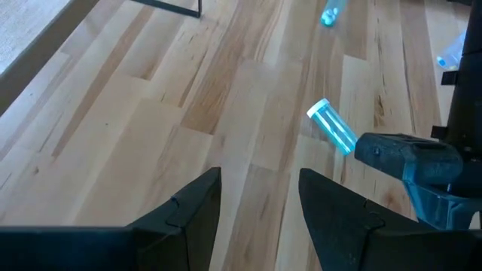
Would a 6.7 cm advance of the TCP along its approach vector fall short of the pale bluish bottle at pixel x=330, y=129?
Yep.

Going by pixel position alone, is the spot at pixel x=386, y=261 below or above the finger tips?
Below.

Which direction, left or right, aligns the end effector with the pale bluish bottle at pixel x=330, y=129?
Right.

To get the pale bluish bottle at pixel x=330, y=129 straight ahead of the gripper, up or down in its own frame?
Down.

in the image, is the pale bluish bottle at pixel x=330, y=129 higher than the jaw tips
Yep.

